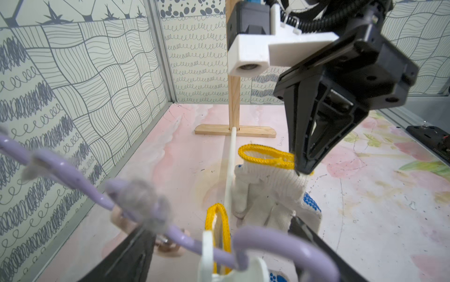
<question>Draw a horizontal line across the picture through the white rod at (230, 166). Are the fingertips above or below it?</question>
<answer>Below</answer>
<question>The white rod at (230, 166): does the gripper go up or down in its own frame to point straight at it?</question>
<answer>Down</answer>
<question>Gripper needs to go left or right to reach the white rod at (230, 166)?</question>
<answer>Right</answer>
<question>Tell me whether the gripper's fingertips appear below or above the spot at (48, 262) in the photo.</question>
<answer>Above</answer>
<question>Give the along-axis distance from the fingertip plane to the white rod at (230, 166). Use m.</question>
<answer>0.218 m</answer>
